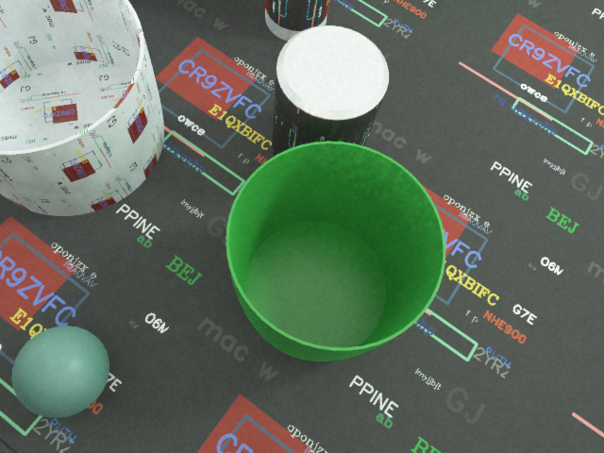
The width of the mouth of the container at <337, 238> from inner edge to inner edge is 12 centimeters.
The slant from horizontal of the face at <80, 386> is 50°.
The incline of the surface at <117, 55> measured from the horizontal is 87°.
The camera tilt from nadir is 21°.
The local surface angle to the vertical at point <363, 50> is 90°.
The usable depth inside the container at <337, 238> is 11 centimeters.
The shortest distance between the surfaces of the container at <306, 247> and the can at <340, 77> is 2 centimeters.
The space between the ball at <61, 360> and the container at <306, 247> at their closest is 9 centimeters.
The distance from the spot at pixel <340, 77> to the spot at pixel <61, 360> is 24 centimeters.
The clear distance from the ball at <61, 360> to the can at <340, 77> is 18 centimeters.
